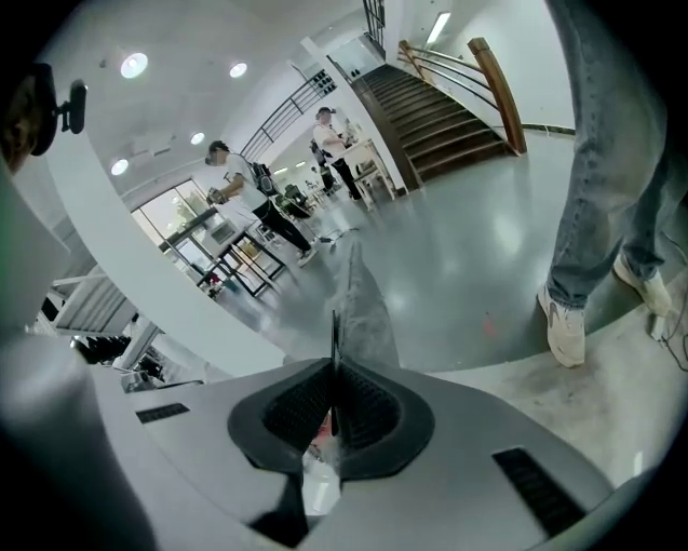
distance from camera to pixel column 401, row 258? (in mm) Somewhere near 986mm.
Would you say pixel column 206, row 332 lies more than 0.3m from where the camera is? yep
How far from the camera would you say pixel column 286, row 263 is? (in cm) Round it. Depth: 230cm.
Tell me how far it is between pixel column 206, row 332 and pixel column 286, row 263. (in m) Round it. It's about 1.76m.
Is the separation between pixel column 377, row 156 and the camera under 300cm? yep
